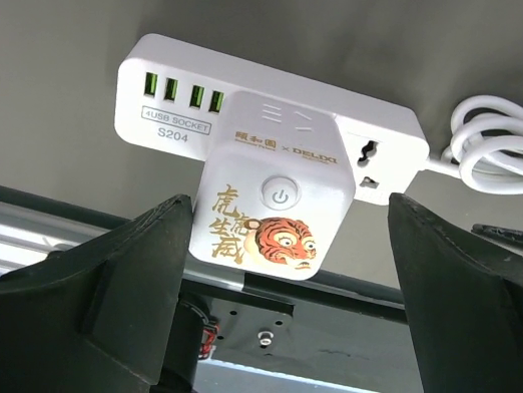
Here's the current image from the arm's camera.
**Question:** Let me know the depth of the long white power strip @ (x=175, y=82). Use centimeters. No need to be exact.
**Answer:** The long white power strip @ (x=175, y=82) sits about 19 cm away.

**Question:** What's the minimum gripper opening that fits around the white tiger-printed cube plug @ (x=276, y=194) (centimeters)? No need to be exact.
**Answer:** About 6 cm across.

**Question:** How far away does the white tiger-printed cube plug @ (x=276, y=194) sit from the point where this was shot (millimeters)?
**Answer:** About 146 mm from the camera.

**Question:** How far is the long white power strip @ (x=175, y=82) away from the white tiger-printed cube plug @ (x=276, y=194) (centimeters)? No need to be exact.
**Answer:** Estimated: 8 cm.

